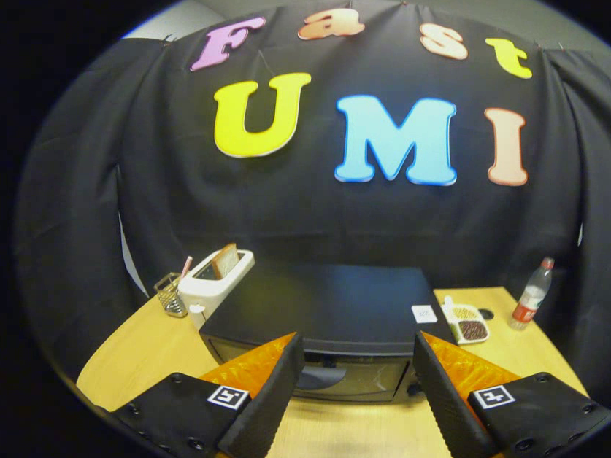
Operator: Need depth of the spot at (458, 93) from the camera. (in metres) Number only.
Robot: 0.498
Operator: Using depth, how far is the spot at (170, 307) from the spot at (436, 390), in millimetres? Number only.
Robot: 620
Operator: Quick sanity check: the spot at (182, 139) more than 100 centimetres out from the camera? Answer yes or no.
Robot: no
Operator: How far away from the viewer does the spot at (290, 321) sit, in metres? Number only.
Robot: 0.278
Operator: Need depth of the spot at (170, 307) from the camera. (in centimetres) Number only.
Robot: 50.4
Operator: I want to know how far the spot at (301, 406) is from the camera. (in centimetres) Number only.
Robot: 26.3
